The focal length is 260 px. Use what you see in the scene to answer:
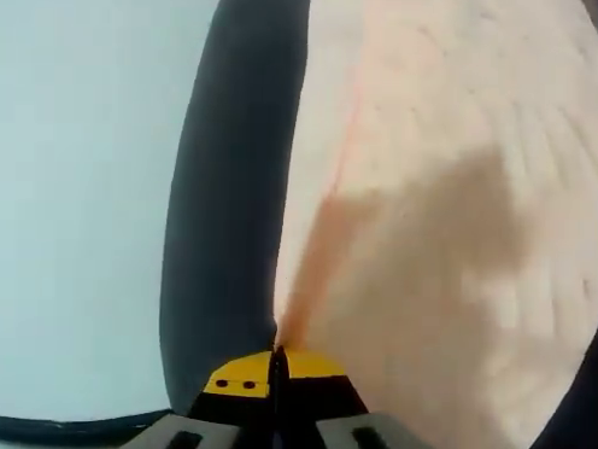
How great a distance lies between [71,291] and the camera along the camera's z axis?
0.270 meters

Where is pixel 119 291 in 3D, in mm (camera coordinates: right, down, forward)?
(-293, 108, 334)

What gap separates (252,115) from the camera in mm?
204

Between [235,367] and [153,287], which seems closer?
[235,367]

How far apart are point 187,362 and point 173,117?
381 mm

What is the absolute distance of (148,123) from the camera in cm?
33.5

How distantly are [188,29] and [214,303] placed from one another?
0.467 meters

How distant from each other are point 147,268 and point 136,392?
27.6 cm

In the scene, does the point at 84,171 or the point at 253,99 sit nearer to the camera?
the point at 253,99

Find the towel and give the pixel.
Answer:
[446, 168]

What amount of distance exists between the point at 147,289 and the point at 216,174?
0.270 metres

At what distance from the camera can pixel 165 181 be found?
0.375 metres

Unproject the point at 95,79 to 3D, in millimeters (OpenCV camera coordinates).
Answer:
(-302, -234, 250)

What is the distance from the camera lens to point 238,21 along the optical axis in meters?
0.258

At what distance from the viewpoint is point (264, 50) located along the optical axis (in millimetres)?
201

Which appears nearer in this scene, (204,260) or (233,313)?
(233,313)

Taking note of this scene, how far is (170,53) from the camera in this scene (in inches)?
12.93

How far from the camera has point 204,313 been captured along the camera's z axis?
245 mm
